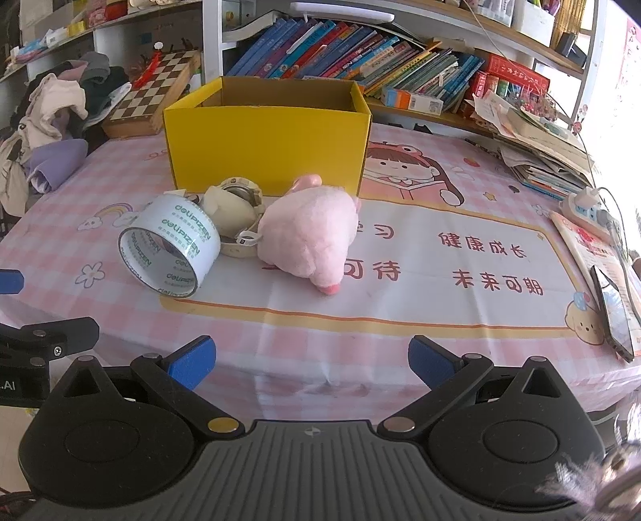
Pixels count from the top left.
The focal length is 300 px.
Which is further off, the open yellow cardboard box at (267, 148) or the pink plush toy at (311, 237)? open yellow cardboard box
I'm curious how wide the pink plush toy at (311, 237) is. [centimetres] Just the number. 7.5
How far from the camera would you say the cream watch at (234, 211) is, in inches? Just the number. 11.1
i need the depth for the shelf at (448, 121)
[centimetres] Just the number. 59.9
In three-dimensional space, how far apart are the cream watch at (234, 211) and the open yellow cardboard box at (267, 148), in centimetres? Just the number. 9.0
